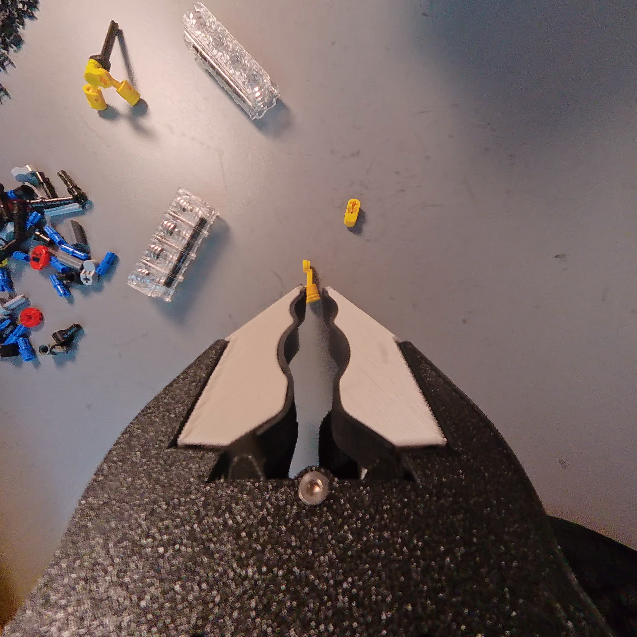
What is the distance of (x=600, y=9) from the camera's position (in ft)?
0.54

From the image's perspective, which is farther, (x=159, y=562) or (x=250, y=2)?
(x=250, y=2)

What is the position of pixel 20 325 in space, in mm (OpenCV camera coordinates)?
(-193, 4, 173)

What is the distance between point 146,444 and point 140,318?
13.6 cm

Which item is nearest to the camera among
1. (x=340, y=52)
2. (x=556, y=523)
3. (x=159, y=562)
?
(x=159, y=562)

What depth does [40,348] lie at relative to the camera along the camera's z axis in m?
0.17

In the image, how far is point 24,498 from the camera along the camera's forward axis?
0.17 meters

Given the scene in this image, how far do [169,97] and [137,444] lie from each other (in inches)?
8.59

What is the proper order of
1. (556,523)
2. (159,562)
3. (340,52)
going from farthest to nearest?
(340,52)
(556,523)
(159,562)

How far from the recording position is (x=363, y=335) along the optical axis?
0.10m

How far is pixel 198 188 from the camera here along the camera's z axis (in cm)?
17.5

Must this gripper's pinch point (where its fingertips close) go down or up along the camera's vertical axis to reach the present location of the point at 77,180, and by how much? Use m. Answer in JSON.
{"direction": "up", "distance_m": 0.078}

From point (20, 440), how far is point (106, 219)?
0.15m

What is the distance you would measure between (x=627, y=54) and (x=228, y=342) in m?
0.29

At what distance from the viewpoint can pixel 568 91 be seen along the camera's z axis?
16.4cm

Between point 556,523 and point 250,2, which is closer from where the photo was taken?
point 556,523

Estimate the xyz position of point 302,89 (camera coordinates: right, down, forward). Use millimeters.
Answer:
(-10, -149, 174)

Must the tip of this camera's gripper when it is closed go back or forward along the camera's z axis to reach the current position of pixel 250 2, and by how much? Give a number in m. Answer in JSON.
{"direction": "forward", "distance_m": 0.025}

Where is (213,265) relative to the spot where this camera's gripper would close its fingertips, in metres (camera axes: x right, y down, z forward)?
(-0.068, -0.020, 0.020)

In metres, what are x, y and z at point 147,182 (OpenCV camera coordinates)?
(-0.113, -0.090, 0.177)

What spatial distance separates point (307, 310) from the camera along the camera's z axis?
0.17 m

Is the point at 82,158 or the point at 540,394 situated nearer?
the point at 540,394

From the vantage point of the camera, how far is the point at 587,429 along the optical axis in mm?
155

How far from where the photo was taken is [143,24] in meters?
0.18

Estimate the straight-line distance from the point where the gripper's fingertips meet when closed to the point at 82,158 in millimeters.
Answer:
186

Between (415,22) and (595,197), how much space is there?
15.7 centimetres

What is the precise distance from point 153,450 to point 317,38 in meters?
0.24
